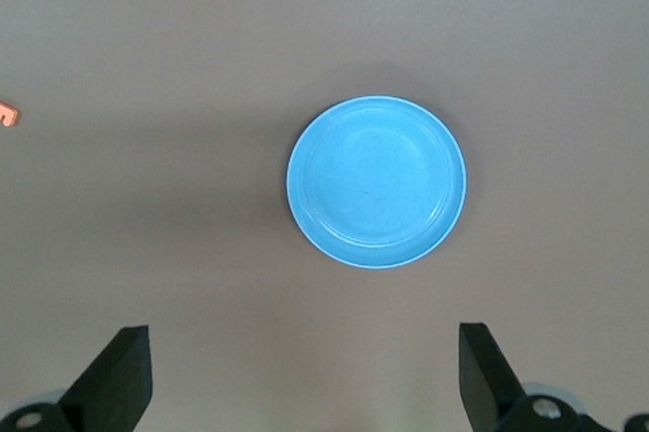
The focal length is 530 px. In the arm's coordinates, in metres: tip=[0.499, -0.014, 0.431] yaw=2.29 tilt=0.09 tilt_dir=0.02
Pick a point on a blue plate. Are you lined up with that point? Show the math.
Blue plate: at (377, 167)
Going straight down, the gripper lands at: (347, 126)
Error right in the image: about 0.034 m
Error up in the image: about -0.047 m
Image right, in the arm's axes = (cos(yaw), sin(yaw)) = (cos(2.29), sin(2.29)) = (-0.659, 0.752)
Image up, in the arm's axes = (-sin(yaw), cos(yaw)) = (-0.752, -0.659)
Move = error right * image right + error up * image up = 0.034 * (-0.659, 0.752) + (-0.047) * (-0.752, -0.659) = (0.013, 0.057) m
New position = tip + move = (0.499, -0.014) + (0.013, 0.057) = (0.512, 0.043) m
Length of the move = sqrt(0.013^2 + 0.057^2) = 0.058 m
Lined up (within 0.02 m)? 0.058 >= 0.02, so no
